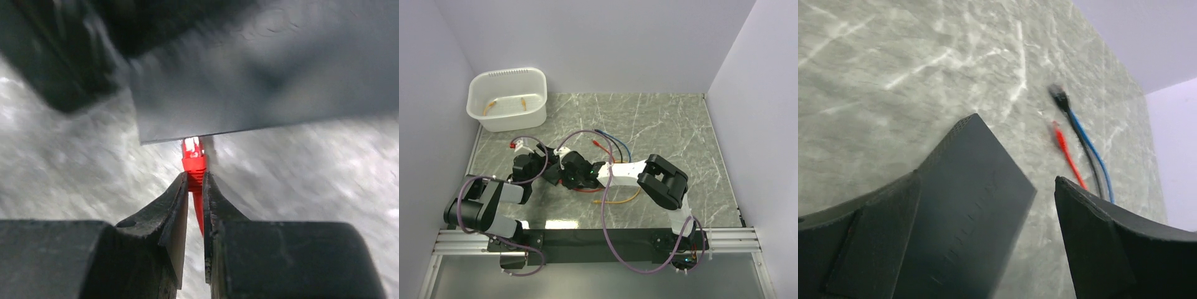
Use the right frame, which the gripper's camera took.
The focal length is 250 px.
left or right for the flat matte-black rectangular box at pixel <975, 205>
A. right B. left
B
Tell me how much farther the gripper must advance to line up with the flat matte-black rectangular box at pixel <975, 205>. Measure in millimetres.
9mm
